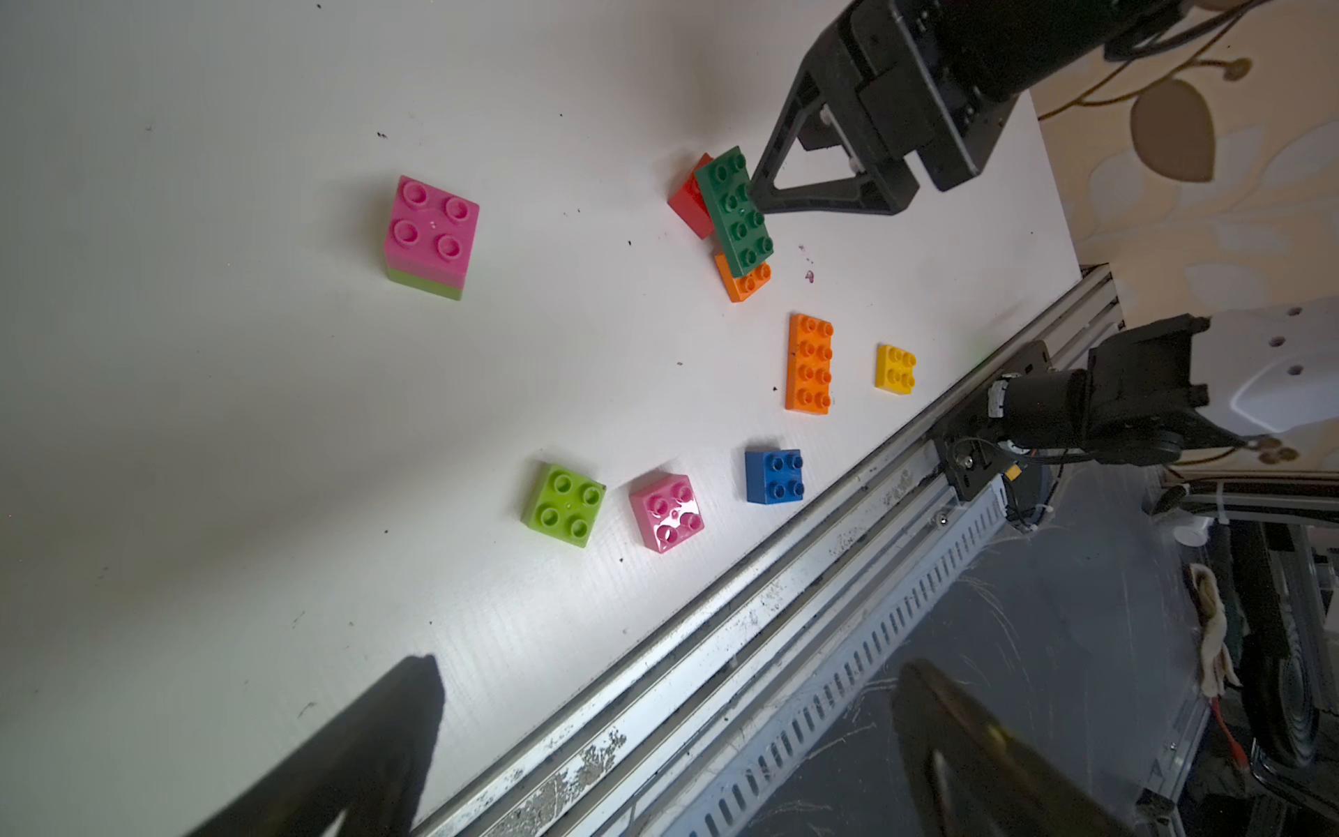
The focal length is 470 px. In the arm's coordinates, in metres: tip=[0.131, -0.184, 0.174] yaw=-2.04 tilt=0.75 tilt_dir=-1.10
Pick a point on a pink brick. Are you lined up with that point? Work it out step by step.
Pink brick: pixel (434, 219)
Where the gripper would land if it went straight down: (510, 558)
Gap right in the picture ≈ -0.044 m
Gap up in the picture ≈ 0.139 m
Picture right, in the arm's axes = (cos(yaw), sin(yaw)) = (cos(-2.04), sin(-2.04)) = (-0.452, -0.892)
Picture up, in the arm's axes = (-sin(yaw), cos(yaw)) = (0.892, -0.452)
Move = gap right × picture right + gap up × picture up = -0.044 × (-0.452, -0.892) + 0.139 × (0.892, -0.452) = (0.144, -0.024) m
Goal = tip + move = (0.131, -0.184) + (0.144, -0.024) = (0.275, -0.208) m
Length of the move = √(0.144² + (-0.024)²) = 0.146 m
Lined up (within 0.02 m)? 0.146 ≥ 0.02, so no
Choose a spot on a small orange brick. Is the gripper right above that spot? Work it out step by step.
Small orange brick: pixel (811, 333)
Where the gripper would land if it went straight down: (510, 558)
Gap right in the picture ≈ 0.196 m
Gap up in the picture ≈ 0.131 m
Picture right, in the arm's axes = (cos(yaw), sin(yaw)) = (cos(-2.04), sin(-2.04)) = (-0.452, -0.892)
Picture up, in the arm's axes = (-sin(yaw), cos(yaw)) = (0.892, -0.452)
Move = gap right × picture right + gap up × picture up = 0.196 × (-0.452, -0.892) + 0.131 × (0.892, -0.452) = (0.028, -0.234) m
Goal = tip + move = (0.131, -0.184) + (0.028, -0.234) = (0.159, -0.418) m
Length of the move = √(0.028² + (-0.234)²) = 0.236 m
Lined up (within 0.02 m)? 0.236 ≥ 0.02, so no
